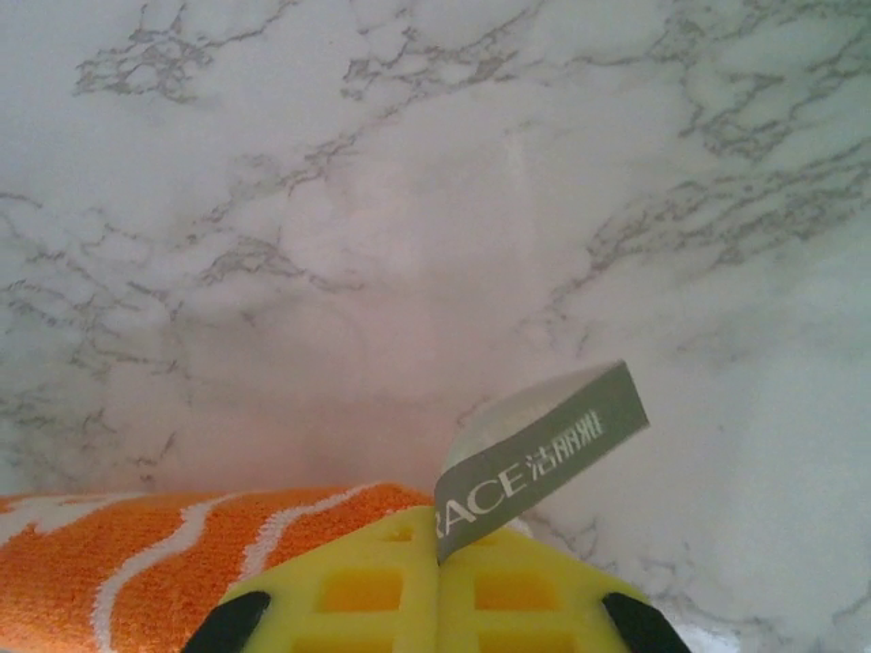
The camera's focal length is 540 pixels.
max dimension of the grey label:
4 centimeters
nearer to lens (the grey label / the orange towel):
the grey label
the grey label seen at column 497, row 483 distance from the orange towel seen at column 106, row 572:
10 centimeters
